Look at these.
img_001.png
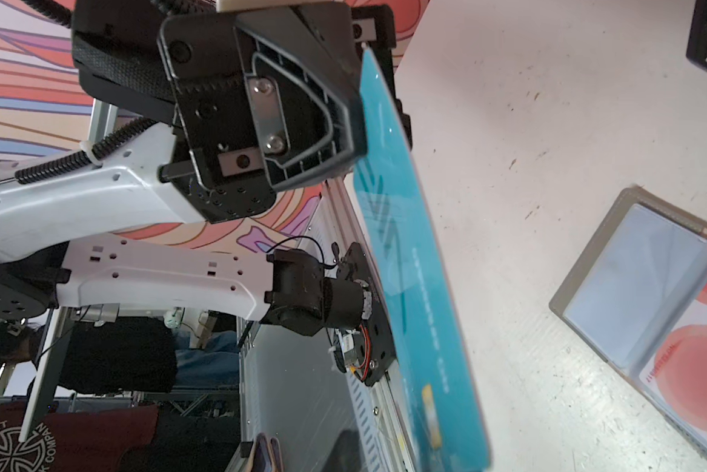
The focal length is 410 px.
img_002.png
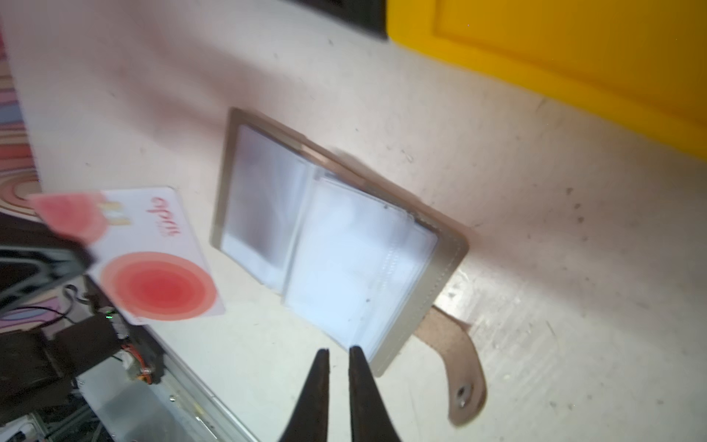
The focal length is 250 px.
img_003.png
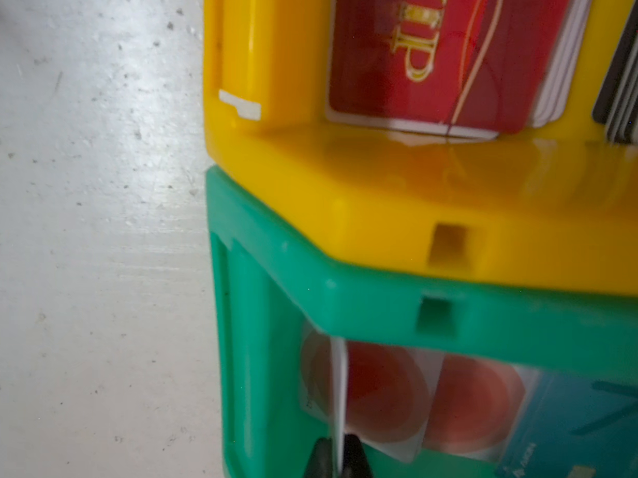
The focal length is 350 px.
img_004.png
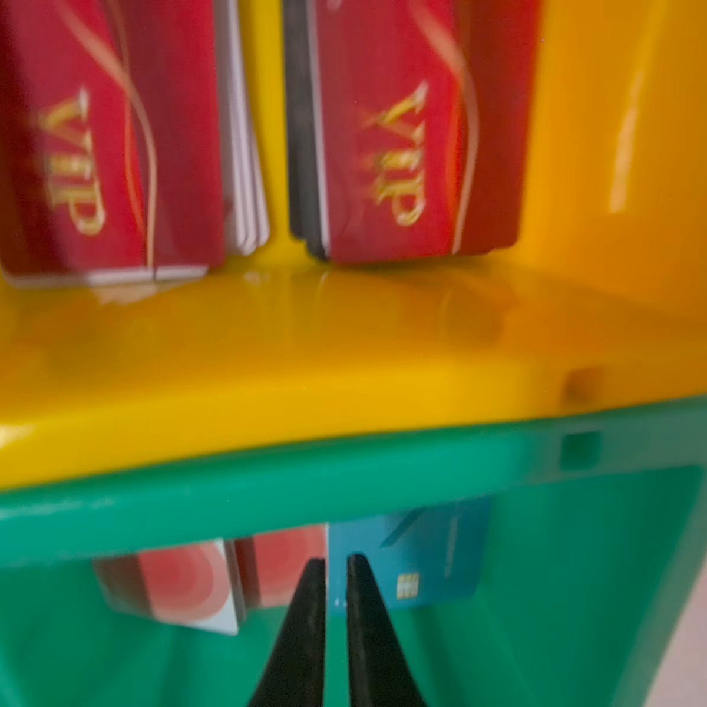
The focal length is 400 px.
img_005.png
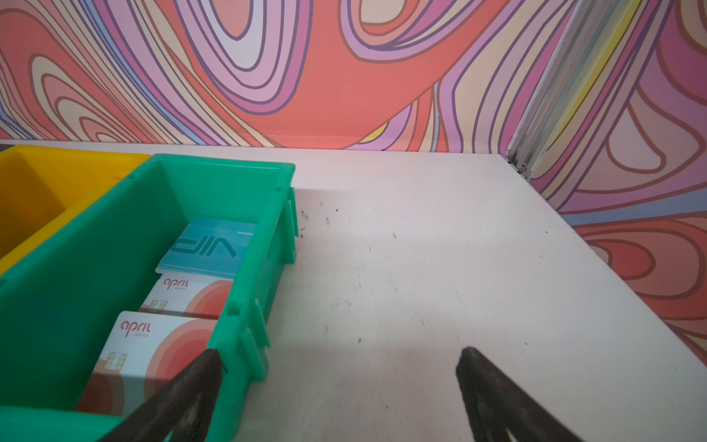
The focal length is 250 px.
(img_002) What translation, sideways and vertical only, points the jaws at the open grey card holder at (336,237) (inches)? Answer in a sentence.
You'd go 0.0 in to the left and 0.7 in up.
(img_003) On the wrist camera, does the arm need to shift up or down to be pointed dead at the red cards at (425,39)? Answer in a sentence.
Nudge it up.
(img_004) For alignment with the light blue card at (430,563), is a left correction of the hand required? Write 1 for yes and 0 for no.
0
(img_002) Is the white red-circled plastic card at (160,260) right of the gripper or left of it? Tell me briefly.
left
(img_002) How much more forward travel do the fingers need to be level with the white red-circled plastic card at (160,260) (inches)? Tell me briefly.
1.7 in more.
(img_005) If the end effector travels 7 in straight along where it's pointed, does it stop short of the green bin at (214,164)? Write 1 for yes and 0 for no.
0
